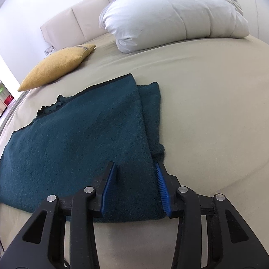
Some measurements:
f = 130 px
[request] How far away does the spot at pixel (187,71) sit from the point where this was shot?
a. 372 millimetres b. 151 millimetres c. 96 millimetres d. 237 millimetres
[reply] d
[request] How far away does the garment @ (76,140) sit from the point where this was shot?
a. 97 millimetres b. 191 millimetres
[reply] b
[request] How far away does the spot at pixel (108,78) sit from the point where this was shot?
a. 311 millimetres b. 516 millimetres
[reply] a
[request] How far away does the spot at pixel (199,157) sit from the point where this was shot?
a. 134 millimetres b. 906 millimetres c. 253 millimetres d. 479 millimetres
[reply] a
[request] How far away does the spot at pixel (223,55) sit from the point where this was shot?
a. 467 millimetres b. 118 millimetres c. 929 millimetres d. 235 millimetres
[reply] d
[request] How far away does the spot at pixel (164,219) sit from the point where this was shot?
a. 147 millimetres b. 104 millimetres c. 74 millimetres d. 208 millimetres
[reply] b
